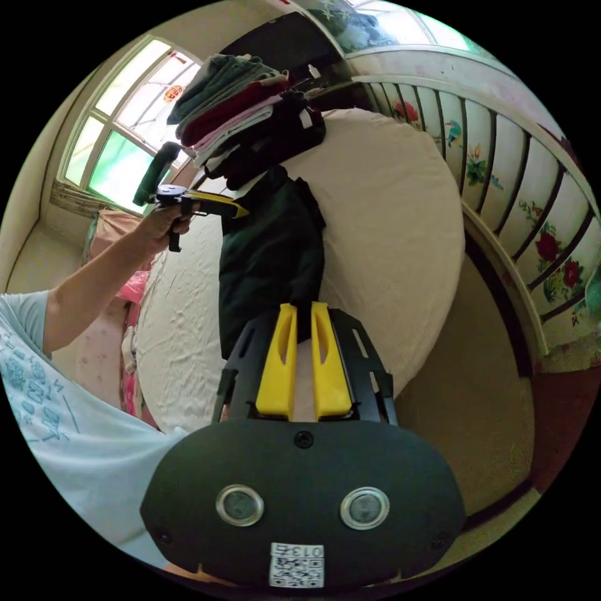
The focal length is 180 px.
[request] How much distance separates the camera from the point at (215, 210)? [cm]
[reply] 24.9
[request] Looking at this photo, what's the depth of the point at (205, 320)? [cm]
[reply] 29.6
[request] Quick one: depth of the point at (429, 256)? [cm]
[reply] 14.5
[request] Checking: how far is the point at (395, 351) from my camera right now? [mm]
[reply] 139
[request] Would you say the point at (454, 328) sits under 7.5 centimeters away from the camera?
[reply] No.
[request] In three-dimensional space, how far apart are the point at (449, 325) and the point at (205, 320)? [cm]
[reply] 35.6
